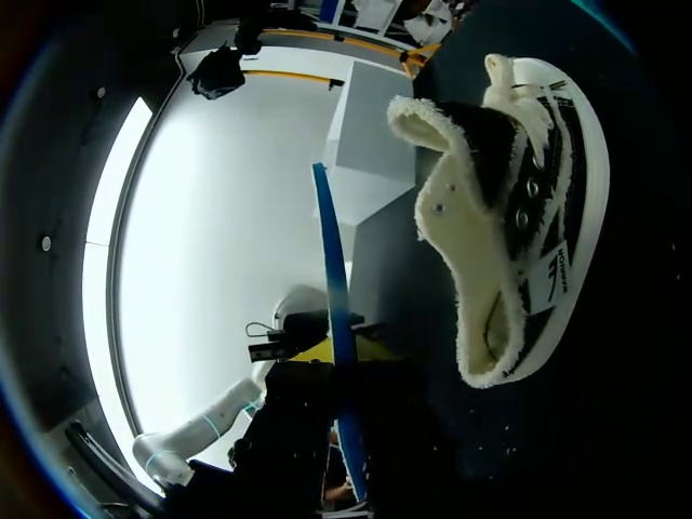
(1) Compare the depth of the shoe at (519,215) and pixel (451,289). Which is farther?
Solution: pixel (451,289)
(2) Please tell me whether pixel (324,333) or pixel (396,309) is farther from the camera.
Solution: pixel (396,309)
(3) Say the depth of pixel (152,245). Measure in inches.
Solution: 49.0
(4) Depth to pixel (316,106), please. Measure in inches.
Solution: 62.1
(5) Find the difference in distance from the camera, pixel (387,337) versus pixel (470,401). Measure in inches.
Solution: 8.9
(6) Length of the straight line joining pixel (387,337) and the shoe at (519,215)? Measure in inches.
Solution: 14.1
